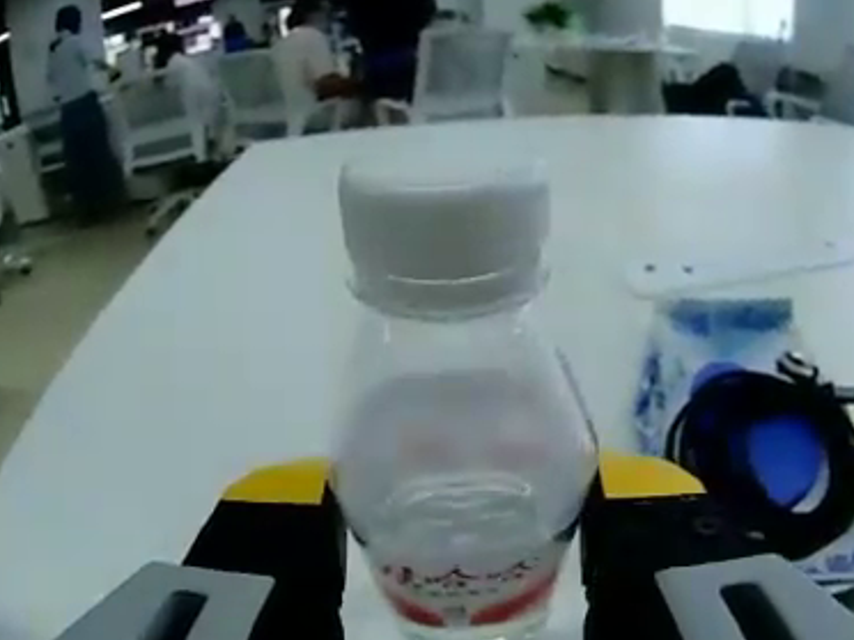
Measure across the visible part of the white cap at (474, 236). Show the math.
Actual span ≈ 2.9 cm
Opposite edges: (345, 236), (545, 236)
Span in pixels = 545 - 345 = 200 px
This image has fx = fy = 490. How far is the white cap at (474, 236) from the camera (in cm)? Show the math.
Distance = focal length · actual span / span in pixels = 490 · 2.9 / 200 = 7.1 cm
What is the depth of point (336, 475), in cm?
8.6
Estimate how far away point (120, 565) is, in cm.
15.7
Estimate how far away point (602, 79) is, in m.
3.58
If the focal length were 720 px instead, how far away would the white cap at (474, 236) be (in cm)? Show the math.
Distance = focal length · actual span / span in pixels = 720 · 2.9 / 200 = 10.4 cm
